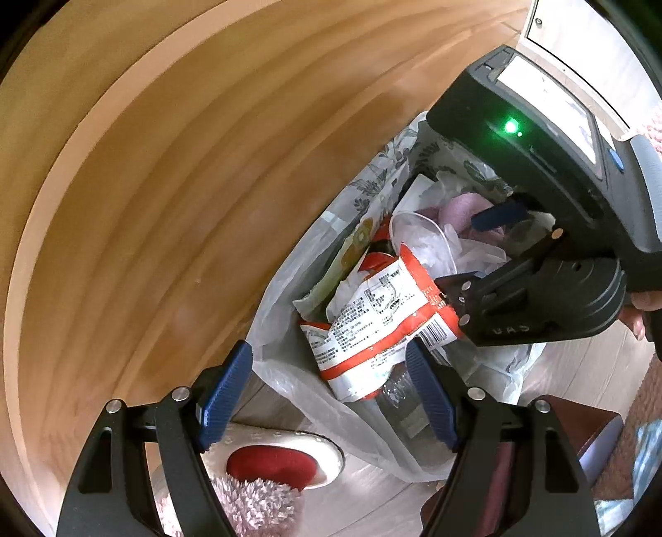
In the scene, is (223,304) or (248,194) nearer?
(248,194)

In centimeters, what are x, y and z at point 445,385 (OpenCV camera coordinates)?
(4.1, 3.7, 7.6)

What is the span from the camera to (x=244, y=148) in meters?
0.08

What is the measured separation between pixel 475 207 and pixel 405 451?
21.6 cm

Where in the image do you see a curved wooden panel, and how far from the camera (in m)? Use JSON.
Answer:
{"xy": [166, 165], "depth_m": 0.062}

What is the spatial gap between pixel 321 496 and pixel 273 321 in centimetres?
37.1

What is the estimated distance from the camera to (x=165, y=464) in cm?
4.1

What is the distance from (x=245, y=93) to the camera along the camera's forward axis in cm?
6.5

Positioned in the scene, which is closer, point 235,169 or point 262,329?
point 235,169

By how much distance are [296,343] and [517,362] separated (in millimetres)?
194

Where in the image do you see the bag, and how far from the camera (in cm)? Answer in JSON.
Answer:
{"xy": [372, 186], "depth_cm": 18.1}

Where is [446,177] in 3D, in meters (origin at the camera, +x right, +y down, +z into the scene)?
(0.124, -0.105, 0.231)

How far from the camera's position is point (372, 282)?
0.22 metres

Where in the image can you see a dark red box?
(579,421)

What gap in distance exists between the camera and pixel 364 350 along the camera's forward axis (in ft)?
0.67

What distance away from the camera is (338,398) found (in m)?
0.19

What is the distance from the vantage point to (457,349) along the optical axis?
215mm

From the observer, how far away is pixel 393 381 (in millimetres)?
204

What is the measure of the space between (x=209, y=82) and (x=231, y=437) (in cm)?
37.9

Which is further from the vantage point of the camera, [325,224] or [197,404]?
[325,224]
